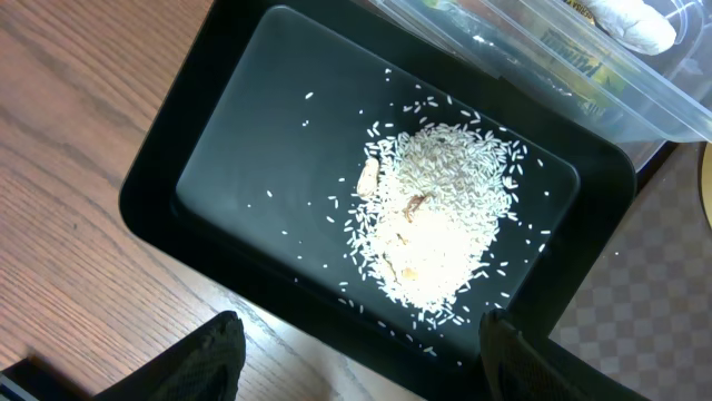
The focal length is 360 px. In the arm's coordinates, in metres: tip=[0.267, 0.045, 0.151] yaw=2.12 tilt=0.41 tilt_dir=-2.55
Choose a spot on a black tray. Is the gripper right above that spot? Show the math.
Black tray: pixel (260, 154)
Where the gripper would land: (362, 239)
Offset right in the image ≈ -0.072 m
Offset up in the image ≈ 0.059 m
Image right, in the arm's axes = (cos(yaw), sin(yaw)) = (cos(2.12), sin(2.12)) = (-0.522, 0.853)
Image up, in the arm's axes = (-sin(yaw), cos(yaw)) = (-0.853, -0.522)
Move = offset right × image right + offset up × image up = -0.072 × (-0.522, 0.853) + 0.059 × (-0.853, -0.522) = (-0.013, -0.092) m
Target = tip + move = (0.267, 0.045) + (-0.013, -0.092) = (0.254, -0.047) m
Length of the move = √((-0.013)² + (-0.092)²) = 0.093 m
Lined up (within 0.02 m)? 0.093 ≥ 0.02, so no
